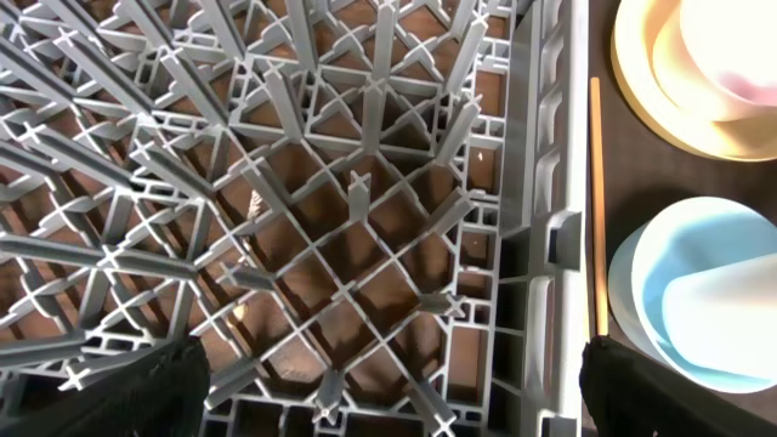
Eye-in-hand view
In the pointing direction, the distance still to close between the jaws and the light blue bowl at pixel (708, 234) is 16.7 centimetres.
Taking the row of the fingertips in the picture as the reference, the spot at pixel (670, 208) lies above it.
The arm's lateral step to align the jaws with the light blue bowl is 21.9 centimetres to the right.
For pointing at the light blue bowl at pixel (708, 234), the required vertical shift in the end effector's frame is down.
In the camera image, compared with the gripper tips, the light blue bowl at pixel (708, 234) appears higher.
